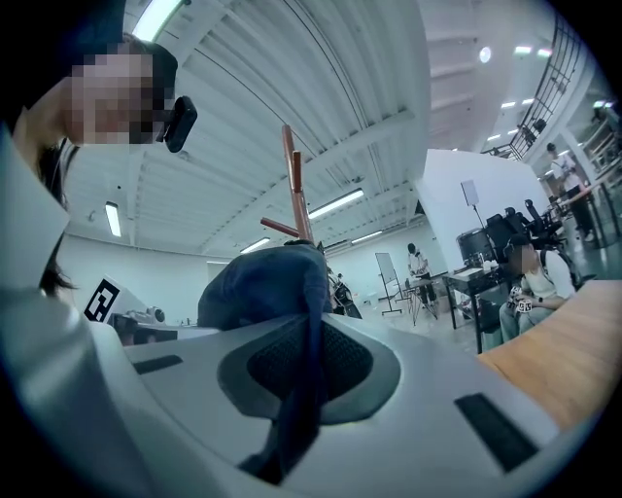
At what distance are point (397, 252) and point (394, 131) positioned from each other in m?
4.505

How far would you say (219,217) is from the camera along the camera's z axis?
2.823 metres

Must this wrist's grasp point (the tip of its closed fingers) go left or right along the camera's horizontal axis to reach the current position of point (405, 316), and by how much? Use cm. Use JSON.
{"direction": "right", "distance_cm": 232.2}

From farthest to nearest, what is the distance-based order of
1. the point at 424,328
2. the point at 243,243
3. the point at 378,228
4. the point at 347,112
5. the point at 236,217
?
the point at 378,228, the point at 243,243, the point at 236,217, the point at 424,328, the point at 347,112

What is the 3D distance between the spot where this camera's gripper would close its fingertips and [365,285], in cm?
597.7

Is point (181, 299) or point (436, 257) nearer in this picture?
point (181, 299)

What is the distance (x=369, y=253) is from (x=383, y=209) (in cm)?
202.4

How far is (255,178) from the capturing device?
211.6 centimetres

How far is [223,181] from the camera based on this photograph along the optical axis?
1.979 m

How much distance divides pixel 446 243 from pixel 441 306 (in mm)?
1431

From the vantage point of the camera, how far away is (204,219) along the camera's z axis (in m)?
2.734

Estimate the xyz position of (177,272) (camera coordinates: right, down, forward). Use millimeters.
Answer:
(-3816, 767, 3217)

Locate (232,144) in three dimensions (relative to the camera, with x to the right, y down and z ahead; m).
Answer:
(-0.995, -1.252, 1.470)

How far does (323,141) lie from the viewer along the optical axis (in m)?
1.738

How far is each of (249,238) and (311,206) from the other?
7.126 ft

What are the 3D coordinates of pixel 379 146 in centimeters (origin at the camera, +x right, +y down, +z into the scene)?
(103.4, -154.7, 191.8)

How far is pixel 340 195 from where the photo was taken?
3036 millimetres

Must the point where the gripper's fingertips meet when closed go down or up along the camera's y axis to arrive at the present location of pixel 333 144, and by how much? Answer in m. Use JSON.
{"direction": "up", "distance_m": 1.471}

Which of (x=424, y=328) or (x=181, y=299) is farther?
(x=181, y=299)

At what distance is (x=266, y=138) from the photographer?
153.5 cm

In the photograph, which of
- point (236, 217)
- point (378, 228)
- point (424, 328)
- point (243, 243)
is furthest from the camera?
point (378, 228)

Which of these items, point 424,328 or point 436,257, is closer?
point 424,328

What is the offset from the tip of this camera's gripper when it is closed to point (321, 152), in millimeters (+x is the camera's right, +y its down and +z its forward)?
(123, -1401, 1801)

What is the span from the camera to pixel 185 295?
3206mm

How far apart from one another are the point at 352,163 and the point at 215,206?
2.555m

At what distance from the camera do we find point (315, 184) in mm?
2577

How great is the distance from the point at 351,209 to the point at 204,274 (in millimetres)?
4702
